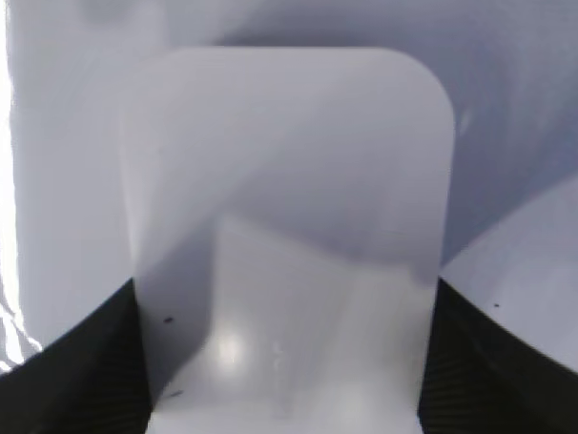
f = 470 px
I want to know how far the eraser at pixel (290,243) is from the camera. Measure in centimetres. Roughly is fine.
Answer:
10 centimetres
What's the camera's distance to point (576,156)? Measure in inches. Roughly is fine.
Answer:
5 inches
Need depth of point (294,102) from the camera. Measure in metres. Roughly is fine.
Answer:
0.09 metres
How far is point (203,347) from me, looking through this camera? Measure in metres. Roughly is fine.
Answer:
0.10 metres
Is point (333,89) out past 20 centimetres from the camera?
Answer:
no
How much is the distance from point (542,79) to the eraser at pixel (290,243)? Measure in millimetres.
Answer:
74 millimetres
